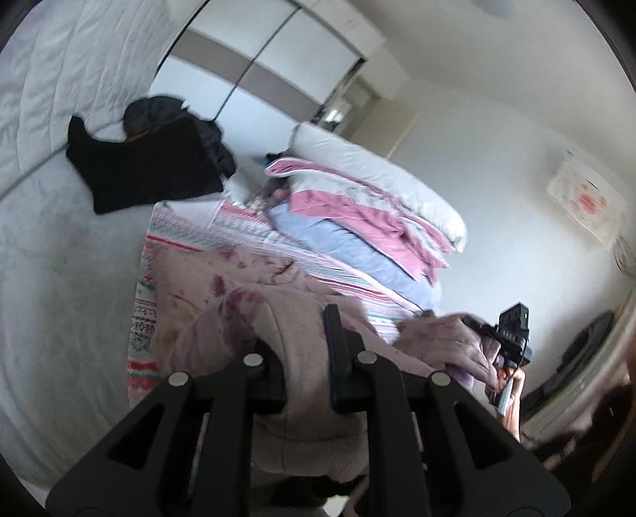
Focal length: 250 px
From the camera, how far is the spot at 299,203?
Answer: 791 mm
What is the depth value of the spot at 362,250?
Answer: 909 mm
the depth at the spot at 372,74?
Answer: 2406 mm
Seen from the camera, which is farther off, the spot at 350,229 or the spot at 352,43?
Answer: The spot at 352,43
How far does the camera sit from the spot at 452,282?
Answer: 1784 mm
